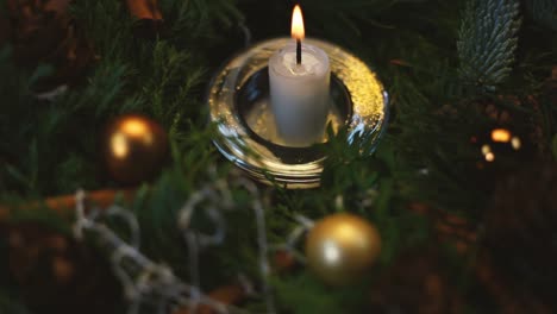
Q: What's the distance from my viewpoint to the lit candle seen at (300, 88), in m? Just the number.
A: 0.656
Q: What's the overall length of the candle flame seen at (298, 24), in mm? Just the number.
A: 23
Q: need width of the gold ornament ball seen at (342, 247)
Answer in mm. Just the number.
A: 41
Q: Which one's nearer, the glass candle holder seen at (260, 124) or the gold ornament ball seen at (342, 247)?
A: gold ornament ball
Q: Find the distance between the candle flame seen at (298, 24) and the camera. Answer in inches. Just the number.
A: 25.3
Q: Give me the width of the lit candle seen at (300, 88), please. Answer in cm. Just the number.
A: 4.0
